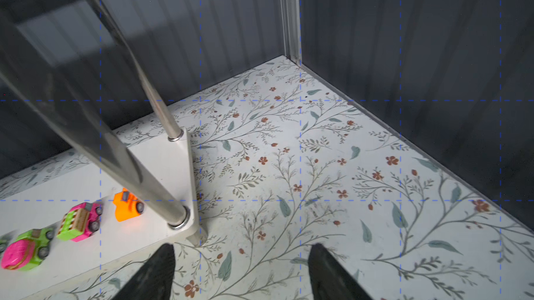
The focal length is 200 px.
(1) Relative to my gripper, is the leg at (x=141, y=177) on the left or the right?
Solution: Left
